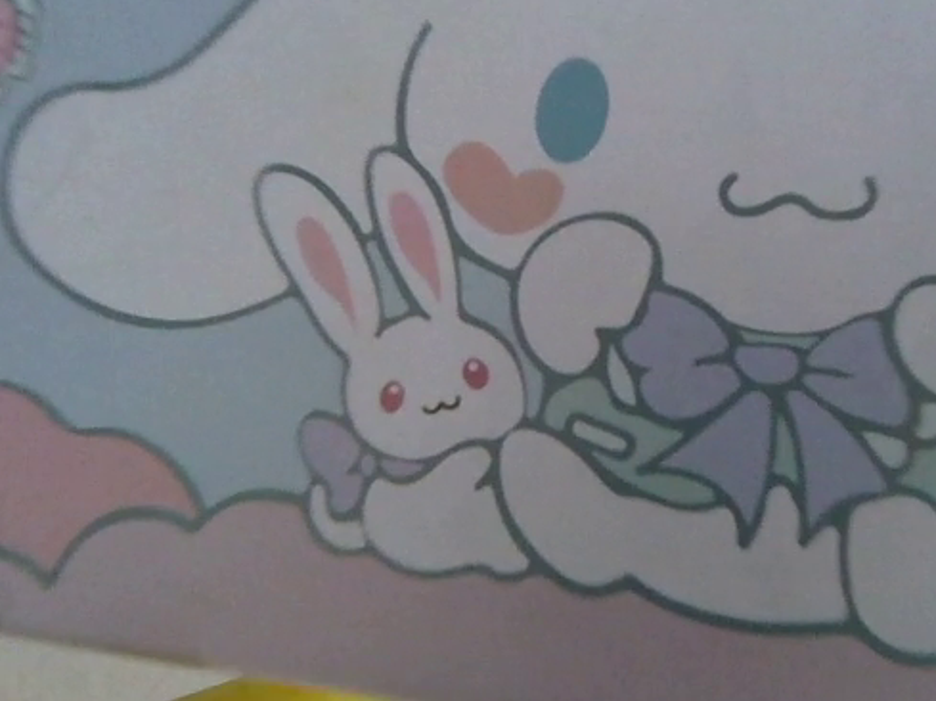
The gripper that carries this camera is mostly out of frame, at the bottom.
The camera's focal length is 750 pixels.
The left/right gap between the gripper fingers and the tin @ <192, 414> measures 3 centimetres to the left.
